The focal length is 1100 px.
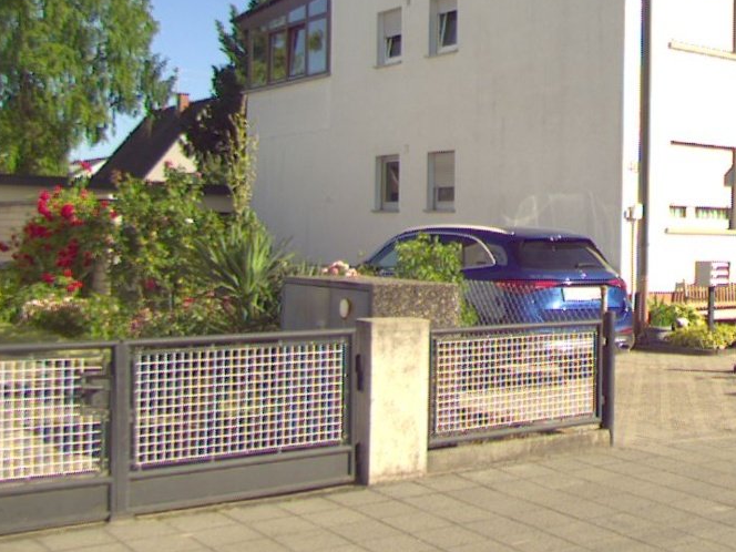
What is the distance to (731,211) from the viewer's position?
1680 cm

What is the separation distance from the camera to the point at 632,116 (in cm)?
1551

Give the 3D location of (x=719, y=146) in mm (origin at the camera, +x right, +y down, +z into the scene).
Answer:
(5509, -1952, 16584)

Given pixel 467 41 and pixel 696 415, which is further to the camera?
pixel 467 41

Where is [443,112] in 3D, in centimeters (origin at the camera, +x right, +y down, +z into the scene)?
(138, -276, 1938)

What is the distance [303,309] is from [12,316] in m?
9.81

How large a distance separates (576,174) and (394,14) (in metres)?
6.31

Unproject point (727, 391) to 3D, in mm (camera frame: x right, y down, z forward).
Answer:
(3519, 1101, 10372)

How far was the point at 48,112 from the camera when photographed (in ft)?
134

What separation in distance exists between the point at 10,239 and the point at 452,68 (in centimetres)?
851

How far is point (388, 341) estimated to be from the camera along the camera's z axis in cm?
651

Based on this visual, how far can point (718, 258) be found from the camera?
54.1 feet

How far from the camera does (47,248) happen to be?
711 inches

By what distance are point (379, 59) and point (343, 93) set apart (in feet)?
4.64

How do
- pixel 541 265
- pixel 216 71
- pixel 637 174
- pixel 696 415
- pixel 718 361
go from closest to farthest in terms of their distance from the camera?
pixel 696 415 → pixel 541 265 → pixel 718 361 → pixel 637 174 → pixel 216 71

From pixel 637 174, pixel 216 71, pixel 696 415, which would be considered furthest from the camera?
pixel 216 71

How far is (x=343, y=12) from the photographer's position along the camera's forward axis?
73.7ft

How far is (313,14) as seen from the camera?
23.4 metres

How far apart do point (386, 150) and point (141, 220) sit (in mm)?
8840

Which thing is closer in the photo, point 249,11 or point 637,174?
point 637,174

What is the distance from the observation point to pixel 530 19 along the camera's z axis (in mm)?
17345

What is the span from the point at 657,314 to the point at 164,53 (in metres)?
33.4

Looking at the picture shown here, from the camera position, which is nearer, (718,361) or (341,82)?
(718,361)
